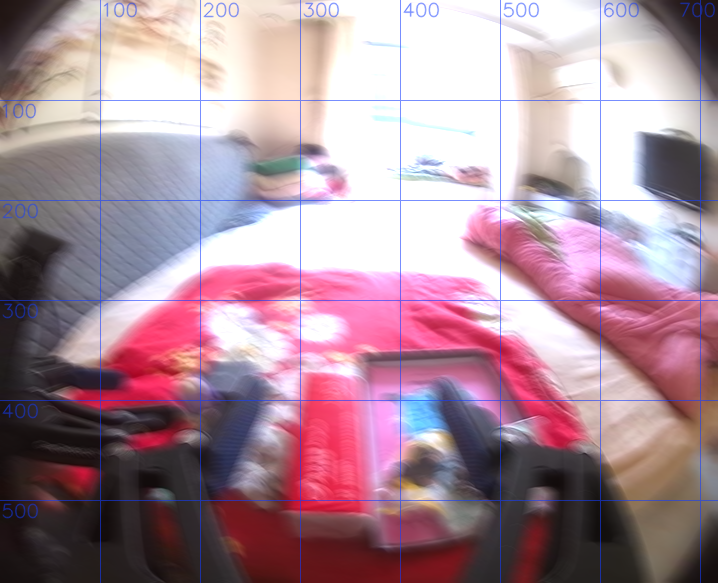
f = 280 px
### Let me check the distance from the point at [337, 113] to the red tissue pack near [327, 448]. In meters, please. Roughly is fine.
2.9

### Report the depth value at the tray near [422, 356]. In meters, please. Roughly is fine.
0.4

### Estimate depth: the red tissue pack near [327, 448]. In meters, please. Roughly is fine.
0.2

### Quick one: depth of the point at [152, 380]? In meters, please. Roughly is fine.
0.4

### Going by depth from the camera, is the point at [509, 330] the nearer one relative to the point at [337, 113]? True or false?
true

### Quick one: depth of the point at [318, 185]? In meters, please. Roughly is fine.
2.0

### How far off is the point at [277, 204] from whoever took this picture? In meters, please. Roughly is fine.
1.9

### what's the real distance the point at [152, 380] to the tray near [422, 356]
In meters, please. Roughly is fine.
0.5

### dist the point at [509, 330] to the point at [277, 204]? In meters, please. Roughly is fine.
1.8

